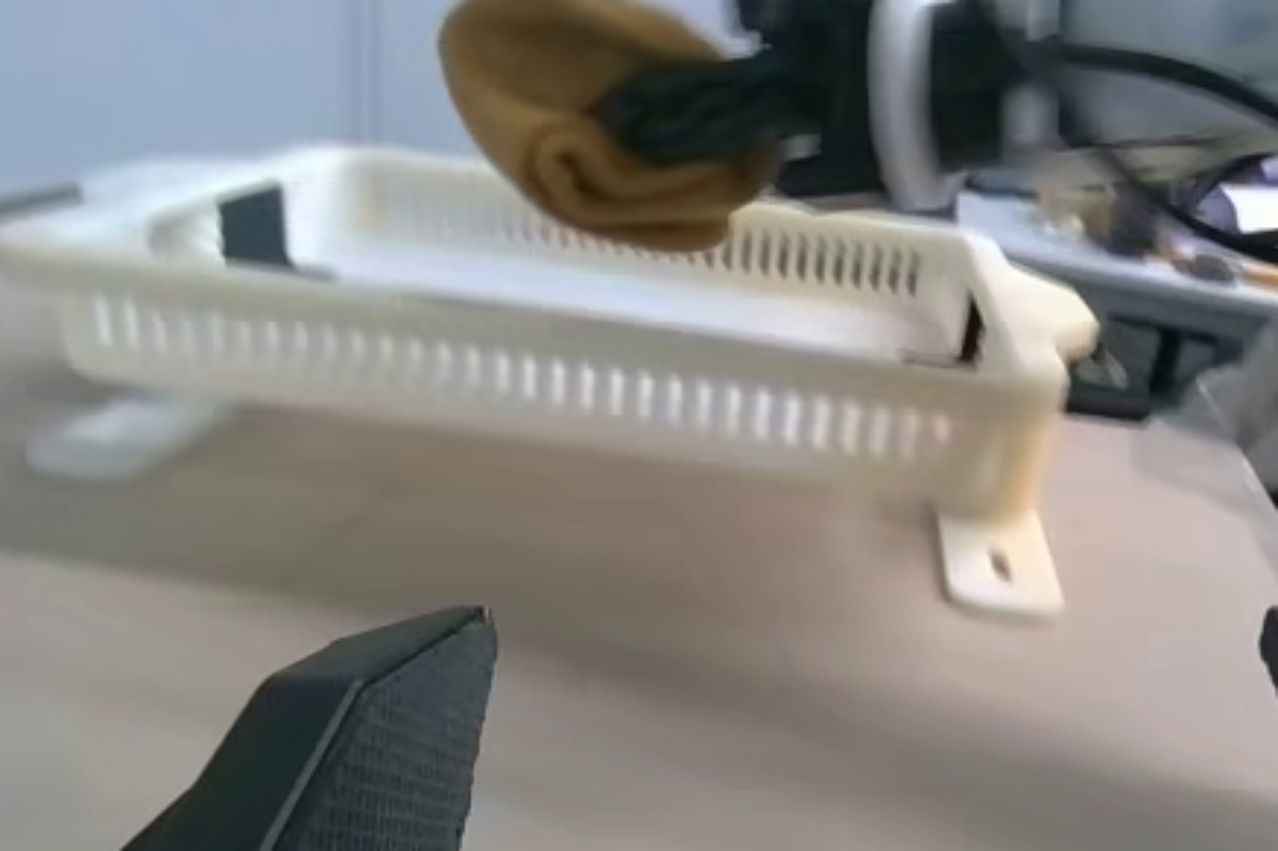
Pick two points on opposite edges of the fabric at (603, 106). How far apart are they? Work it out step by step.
Actual size ≈ 6.8 cm
Edges: (527, 198), (674, 21)
Size in the image = √((674 − 527)² + (198 − 21)²) = 230 px
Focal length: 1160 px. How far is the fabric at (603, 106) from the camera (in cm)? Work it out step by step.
Distance = focal length × actual size ÷ size in the image = 1160 × 6.8 ÷ 230 = 34.3 cm
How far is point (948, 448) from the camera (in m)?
0.352
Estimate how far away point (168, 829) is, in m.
0.065
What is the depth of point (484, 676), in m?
0.102
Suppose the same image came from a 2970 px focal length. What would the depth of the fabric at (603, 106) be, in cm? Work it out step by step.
Distance = focal length × actual size ÷ size in the image = 2970 × 6.8 ÷ 230 = 87.8 cm
